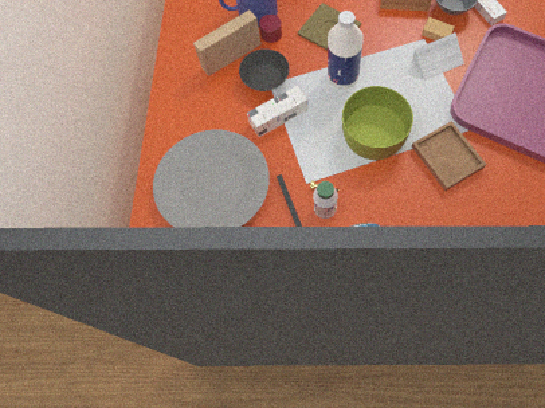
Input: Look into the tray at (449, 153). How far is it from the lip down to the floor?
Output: 1.1 centimeters
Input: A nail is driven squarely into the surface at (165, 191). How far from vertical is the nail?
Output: 22 deg
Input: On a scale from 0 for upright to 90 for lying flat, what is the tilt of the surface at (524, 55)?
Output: 90 deg
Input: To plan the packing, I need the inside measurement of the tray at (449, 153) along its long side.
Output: 10.1 centimeters
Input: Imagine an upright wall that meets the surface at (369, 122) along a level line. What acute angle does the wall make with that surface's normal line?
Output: 0 deg
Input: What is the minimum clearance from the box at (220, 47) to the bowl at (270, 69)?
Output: 2.5 centimeters
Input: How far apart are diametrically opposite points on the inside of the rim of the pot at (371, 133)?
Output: 13.4 centimeters
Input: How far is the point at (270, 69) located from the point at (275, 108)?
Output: 12.9 centimeters
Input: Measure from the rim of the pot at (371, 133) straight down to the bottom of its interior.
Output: 6.4 centimeters
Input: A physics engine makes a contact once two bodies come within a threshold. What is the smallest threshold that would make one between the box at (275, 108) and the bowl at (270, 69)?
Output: 2.6 centimeters
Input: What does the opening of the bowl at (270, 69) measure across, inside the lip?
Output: 10.3 centimeters
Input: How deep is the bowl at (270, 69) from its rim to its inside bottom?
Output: 2.6 centimeters
